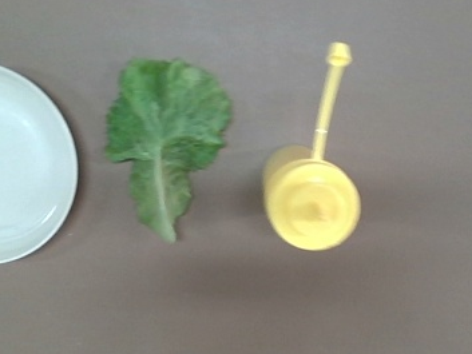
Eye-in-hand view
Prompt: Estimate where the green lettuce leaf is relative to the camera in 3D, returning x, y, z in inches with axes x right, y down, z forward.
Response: -2.5, -3.1, 19.4

